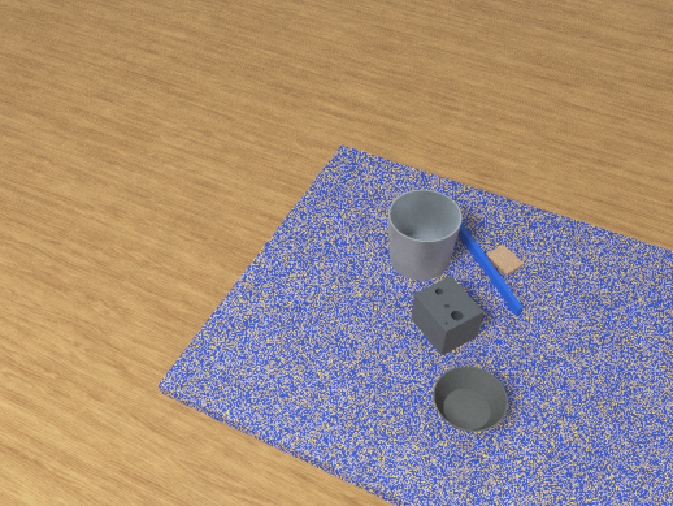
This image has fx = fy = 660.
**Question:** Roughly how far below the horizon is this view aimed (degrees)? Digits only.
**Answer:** 48

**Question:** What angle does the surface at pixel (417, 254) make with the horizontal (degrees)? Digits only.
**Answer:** 86

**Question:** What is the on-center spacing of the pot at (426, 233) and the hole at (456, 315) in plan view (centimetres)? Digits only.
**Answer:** 17

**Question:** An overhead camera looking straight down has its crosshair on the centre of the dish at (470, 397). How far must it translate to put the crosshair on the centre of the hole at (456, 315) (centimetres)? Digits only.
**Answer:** 12

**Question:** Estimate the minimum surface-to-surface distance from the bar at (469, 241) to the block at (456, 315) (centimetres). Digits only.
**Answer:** 7

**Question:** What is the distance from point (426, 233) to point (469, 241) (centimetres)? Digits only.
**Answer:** 7

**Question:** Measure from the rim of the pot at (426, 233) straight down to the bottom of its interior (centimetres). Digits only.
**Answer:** 9

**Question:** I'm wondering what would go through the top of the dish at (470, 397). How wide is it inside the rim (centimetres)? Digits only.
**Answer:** 10

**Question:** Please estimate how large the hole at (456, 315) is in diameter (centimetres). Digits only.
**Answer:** 2

